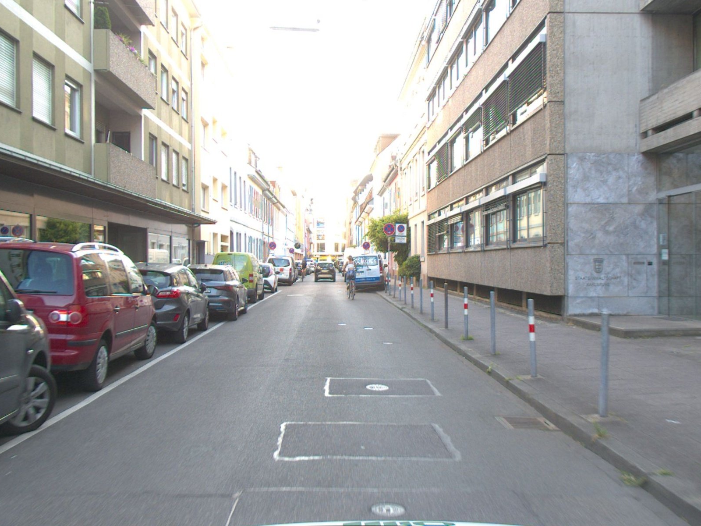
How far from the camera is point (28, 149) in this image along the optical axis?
50.6 feet

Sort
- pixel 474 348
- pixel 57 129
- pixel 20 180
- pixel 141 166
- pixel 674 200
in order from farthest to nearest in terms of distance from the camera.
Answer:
pixel 141 166, pixel 57 129, pixel 674 200, pixel 20 180, pixel 474 348

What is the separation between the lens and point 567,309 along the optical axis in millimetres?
15986

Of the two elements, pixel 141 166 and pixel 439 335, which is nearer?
pixel 439 335

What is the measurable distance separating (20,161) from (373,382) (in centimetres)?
756

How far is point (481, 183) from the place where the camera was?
77.6 feet

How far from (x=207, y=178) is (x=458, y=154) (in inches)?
524

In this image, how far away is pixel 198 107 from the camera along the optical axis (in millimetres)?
33448

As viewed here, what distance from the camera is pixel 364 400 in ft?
26.7

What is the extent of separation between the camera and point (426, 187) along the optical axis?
3748cm

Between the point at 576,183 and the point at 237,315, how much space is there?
9.13 metres

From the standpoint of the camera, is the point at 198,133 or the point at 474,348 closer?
the point at 474,348

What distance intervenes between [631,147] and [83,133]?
544 inches

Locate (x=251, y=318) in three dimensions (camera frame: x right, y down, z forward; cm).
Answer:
(-279, 148, 1998)

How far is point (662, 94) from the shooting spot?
582 inches

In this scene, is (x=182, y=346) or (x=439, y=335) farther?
(x=439, y=335)

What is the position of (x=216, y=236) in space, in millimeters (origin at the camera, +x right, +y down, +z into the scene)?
(-7517, -1412, 39911)

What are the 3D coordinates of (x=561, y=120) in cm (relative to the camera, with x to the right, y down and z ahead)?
(479, -307, 1592)

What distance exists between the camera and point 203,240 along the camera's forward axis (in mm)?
33713

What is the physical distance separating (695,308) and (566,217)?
11.6ft

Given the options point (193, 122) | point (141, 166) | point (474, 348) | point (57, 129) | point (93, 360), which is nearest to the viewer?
point (93, 360)

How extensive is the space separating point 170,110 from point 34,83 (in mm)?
12996

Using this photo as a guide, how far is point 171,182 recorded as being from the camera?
2881cm
